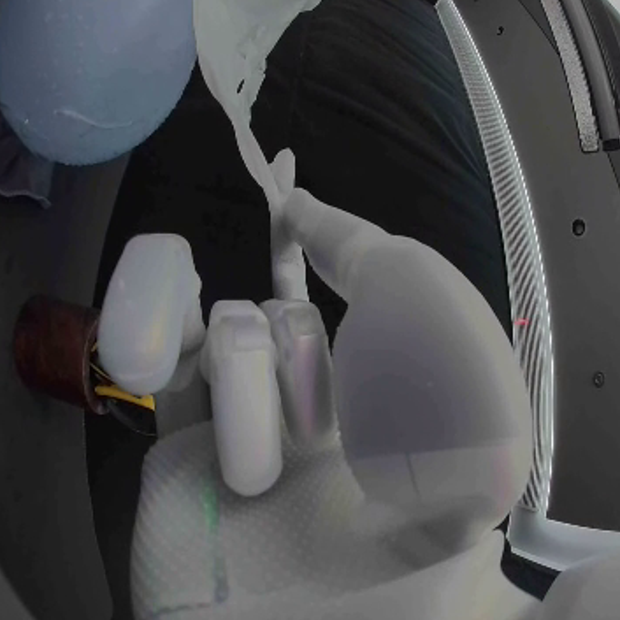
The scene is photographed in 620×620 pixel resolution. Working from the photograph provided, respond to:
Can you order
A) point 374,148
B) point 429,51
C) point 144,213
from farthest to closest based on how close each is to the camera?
point 429,51
point 374,148
point 144,213

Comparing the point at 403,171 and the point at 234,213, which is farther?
the point at 403,171

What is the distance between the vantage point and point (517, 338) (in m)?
1.064

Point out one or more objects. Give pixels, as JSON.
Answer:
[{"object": "dark red cup", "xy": [58, 350]}]

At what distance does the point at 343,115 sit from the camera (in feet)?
2.722

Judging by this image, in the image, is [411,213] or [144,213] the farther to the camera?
[411,213]

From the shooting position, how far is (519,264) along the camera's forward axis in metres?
1.081

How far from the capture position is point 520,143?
1.040 meters

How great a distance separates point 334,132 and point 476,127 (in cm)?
142.0

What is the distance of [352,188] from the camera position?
80.2cm

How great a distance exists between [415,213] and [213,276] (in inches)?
32.20

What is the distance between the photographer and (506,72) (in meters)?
1.026

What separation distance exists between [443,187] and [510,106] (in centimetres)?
105.0

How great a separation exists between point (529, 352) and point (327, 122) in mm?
1467

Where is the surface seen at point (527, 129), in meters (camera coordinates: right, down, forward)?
(1.487, -0.970, 0.971)

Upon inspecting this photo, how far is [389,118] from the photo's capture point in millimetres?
928

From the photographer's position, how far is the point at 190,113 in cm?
61.5

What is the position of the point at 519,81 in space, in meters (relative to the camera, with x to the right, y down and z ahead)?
(1.523, -1.325, 0.948)
